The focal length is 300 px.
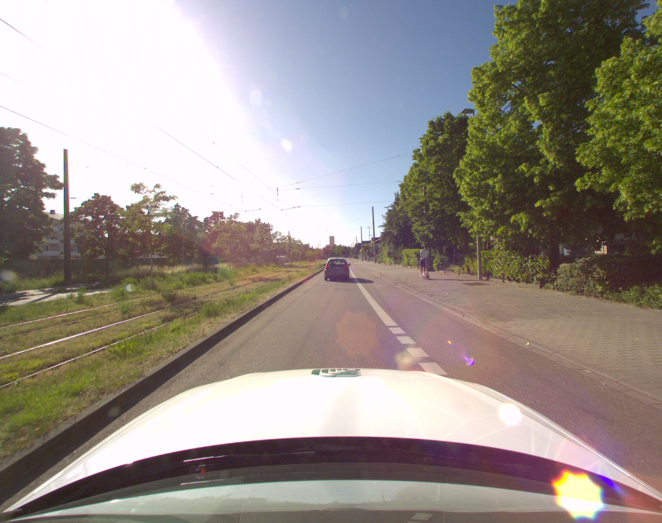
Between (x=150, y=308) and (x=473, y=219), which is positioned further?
(x=473, y=219)

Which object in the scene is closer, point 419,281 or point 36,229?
point 419,281

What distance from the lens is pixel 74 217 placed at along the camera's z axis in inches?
1275

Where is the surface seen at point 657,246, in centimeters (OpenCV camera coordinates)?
(748, -35, 684)

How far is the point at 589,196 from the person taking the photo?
8113 millimetres

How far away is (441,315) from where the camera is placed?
7.41 m

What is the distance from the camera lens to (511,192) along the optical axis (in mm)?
9479

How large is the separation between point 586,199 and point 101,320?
44.6 feet

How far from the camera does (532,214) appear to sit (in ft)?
30.0

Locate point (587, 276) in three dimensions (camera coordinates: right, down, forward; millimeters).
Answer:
(7654, 434, 8938)

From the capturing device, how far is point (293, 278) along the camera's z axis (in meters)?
20.2

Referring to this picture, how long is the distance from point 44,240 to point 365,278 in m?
29.3

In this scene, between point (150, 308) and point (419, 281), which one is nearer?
point (150, 308)

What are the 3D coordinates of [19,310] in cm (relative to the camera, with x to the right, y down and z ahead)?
(-1046, 161, 1016)

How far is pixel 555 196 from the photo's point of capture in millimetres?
8865

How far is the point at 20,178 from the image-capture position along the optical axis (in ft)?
71.0

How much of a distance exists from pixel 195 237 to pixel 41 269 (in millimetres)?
22649

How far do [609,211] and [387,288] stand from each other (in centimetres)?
796

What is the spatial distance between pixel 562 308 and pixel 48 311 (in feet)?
50.6

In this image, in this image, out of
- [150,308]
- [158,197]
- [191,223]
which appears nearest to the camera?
[150,308]

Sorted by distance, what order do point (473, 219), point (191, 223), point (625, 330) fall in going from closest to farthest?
point (625, 330)
point (473, 219)
point (191, 223)

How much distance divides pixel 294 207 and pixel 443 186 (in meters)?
11.7

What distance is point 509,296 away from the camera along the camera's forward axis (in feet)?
30.6
